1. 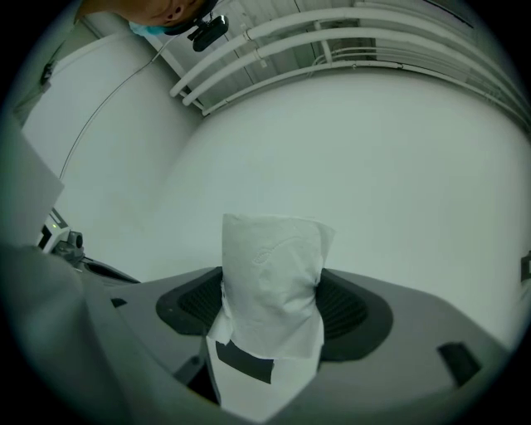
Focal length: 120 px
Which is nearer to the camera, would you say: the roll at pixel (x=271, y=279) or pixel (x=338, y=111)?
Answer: the roll at pixel (x=271, y=279)
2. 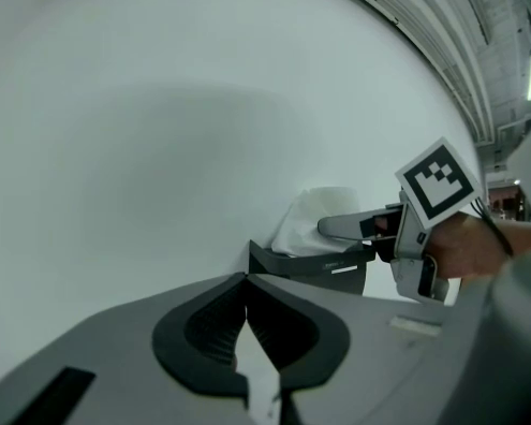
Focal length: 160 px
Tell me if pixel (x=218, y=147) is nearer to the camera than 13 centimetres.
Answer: no
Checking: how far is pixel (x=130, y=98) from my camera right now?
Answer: 17.4 centimetres
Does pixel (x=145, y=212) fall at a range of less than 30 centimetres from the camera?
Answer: yes
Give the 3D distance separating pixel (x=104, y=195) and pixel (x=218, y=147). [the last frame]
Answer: 19.9 centimetres
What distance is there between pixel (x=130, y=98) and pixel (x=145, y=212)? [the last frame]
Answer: 20.1 centimetres
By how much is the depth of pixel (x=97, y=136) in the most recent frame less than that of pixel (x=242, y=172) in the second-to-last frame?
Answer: 31.6 centimetres
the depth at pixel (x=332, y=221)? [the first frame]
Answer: 27.4 centimetres
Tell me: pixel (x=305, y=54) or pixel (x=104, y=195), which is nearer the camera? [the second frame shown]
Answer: pixel (x=104, y=195)
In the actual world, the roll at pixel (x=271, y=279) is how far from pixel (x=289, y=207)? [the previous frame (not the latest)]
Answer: 27.5 centimetres
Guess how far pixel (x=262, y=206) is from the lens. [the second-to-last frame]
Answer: 37.2 centimetres
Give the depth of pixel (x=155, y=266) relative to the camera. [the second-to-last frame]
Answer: 50.0 centimetres
